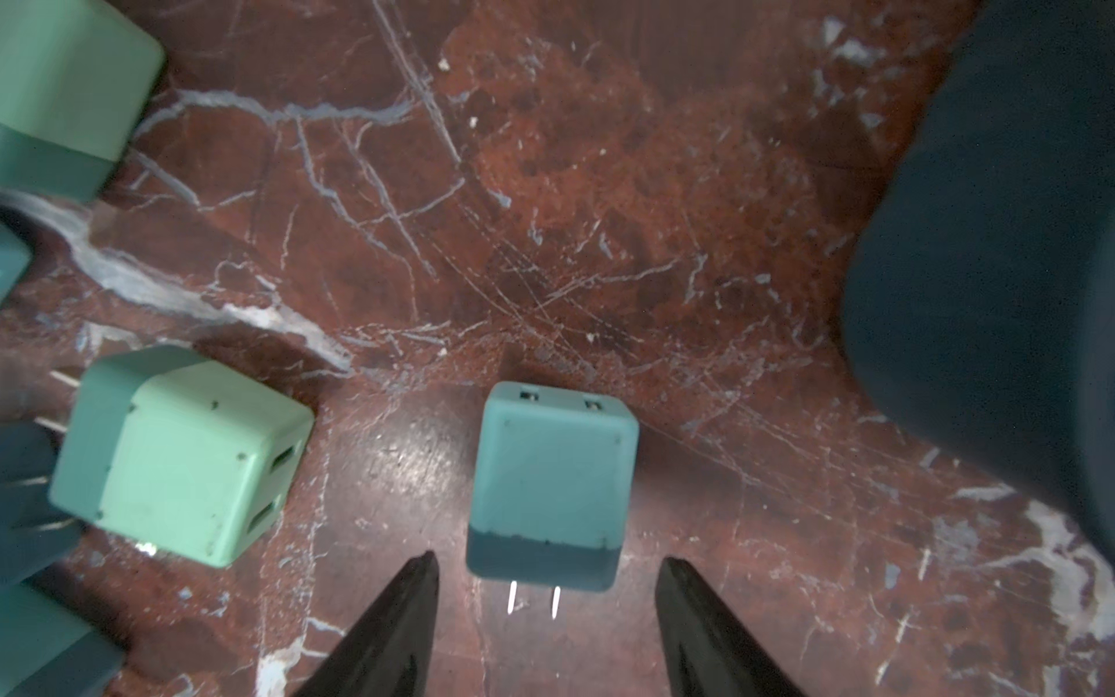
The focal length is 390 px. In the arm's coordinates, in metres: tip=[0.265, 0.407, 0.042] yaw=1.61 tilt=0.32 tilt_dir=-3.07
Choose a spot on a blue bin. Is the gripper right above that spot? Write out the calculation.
Blue bin: at (994, 242)
Going straight down, the gripper lands at: (547, 557)
Error right in the image ≈ 0.078 m
Error up in the image ≈ 0.072 m
Image right, in the arm's axes = (cos(yaw), sin(yaw)) = (cos(1.61), sin(1.61)) = (-0.039, 0.999)
Image up, in the arm's axes = (-sin(yaw), cos(yaw)) = (-0.999, -0.039)
Move = error right · image right + error up · image up = 0.078 · (-0.039, 0.999) + 0.072 · (-0.999, -0.039) = (-0.075, 0.075) m
New position = tip + move = (0.265, 0.407) + (-0.075, 0.075) = (0.190, 0.482) m
Length of the move = √((-0.075)² + 0.075²) = 0.106 m
Lined up (within 0.02 m)? 0.106 ≥ 0.02, so no
